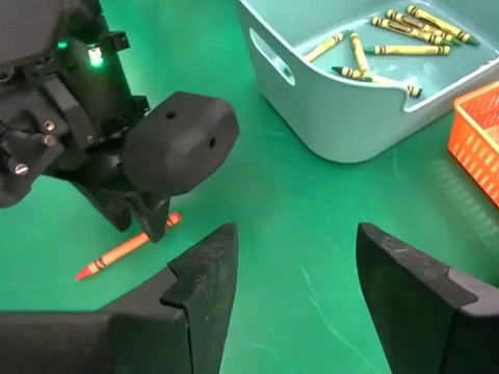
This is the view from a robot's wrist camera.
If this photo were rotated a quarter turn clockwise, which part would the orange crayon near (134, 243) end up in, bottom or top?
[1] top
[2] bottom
1
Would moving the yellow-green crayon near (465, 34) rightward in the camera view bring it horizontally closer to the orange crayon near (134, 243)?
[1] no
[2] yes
1
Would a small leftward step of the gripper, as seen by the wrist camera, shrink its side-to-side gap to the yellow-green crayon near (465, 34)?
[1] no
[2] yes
1
